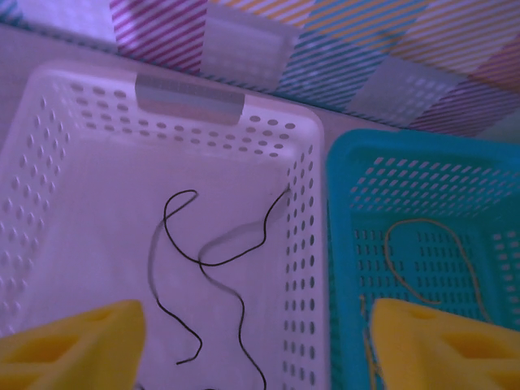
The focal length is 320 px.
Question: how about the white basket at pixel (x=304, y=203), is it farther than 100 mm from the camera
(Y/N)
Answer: Y

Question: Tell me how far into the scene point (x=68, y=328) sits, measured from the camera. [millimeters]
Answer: 73 mm

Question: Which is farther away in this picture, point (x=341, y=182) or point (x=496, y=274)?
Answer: Point (x=496, y=274)

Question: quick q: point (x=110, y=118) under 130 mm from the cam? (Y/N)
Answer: N

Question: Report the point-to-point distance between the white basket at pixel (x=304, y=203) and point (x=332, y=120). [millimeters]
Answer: 159 mm

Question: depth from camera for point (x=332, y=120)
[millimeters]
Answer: 371 mm

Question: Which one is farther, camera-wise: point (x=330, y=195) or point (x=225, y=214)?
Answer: Point (x=225, y=214)

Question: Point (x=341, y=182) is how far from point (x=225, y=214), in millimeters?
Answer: 118 mm

